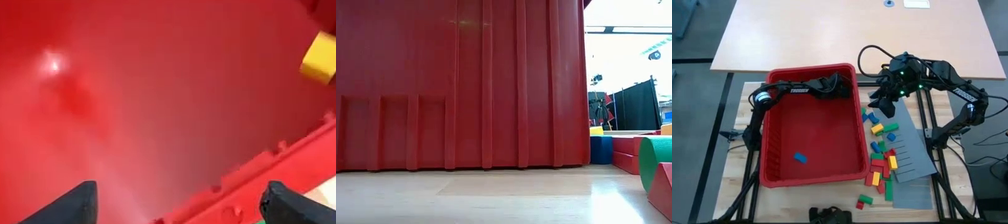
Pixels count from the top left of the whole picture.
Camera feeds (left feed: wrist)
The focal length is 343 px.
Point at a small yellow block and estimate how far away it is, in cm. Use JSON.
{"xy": [324, 56], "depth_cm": 30.8}
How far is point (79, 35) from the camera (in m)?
0.407
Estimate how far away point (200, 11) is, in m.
0.372
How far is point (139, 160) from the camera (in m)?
0.368
